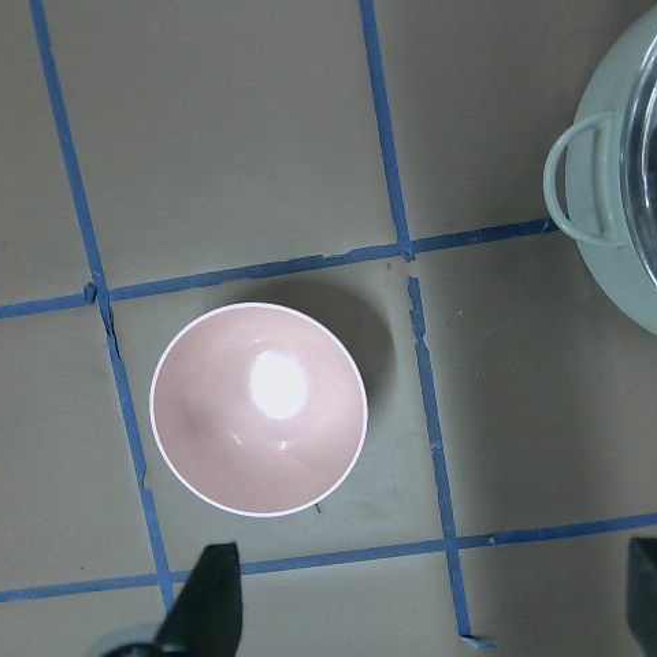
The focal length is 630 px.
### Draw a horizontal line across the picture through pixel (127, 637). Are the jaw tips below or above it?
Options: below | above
above

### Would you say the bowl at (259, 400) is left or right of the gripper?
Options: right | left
left

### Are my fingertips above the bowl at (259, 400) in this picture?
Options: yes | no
no

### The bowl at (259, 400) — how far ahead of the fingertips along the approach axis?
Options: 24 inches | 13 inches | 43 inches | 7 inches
13 inches

